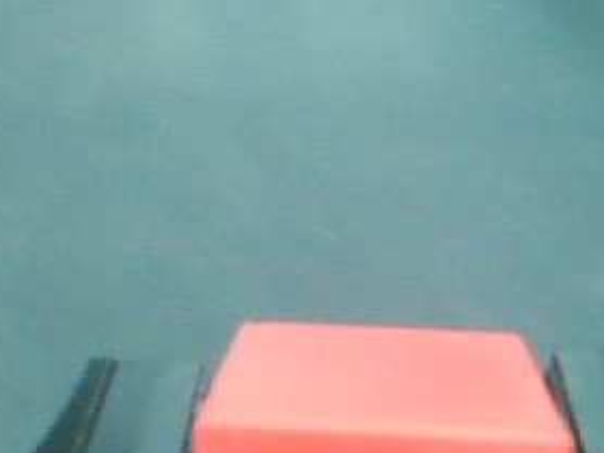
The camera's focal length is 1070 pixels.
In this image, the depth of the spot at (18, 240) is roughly 0.497 m.
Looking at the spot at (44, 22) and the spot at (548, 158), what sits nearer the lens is the spot at (548, 158).
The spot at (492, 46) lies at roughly 0.621 m from the camera.
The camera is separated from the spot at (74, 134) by 0.570 m.
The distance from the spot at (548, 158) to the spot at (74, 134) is 0.248 m.
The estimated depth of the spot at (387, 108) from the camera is 0.569 m.
